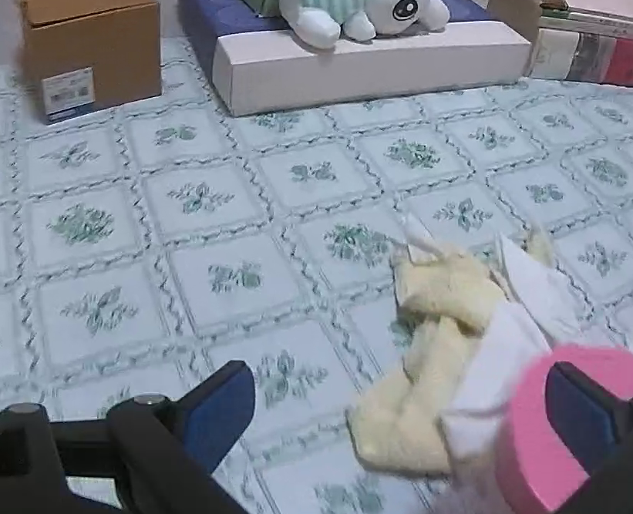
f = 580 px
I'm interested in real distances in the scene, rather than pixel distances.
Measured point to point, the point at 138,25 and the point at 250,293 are 0.267 metres apart.
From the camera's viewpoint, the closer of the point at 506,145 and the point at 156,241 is the point at 156,241.
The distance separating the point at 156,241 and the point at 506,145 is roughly 0.345 metres.
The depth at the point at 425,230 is 0.441 metres.
